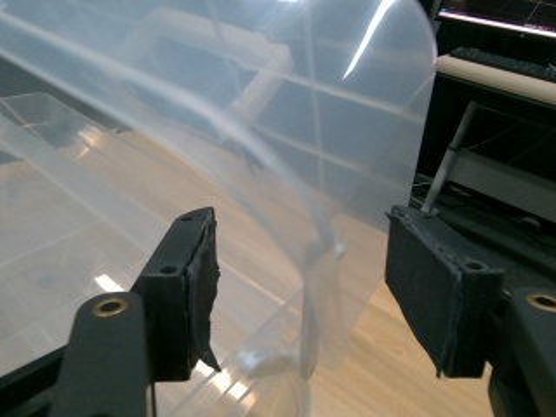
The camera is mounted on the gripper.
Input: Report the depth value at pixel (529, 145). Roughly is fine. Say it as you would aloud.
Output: One hundred seventy-one centimetres.
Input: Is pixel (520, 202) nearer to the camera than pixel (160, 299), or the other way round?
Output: Pixel (160, 299).
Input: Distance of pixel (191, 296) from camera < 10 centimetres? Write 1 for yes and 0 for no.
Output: 1
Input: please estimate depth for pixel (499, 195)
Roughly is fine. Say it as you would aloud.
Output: One hundred sixty-one centimetres.
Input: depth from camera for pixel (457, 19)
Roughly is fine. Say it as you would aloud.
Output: One hundred forty-seven centimetres.
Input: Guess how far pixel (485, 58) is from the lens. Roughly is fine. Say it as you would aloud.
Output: One hundred thirty-four centimetres.
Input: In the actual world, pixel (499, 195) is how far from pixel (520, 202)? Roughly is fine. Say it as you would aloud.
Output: Eight centimetres.
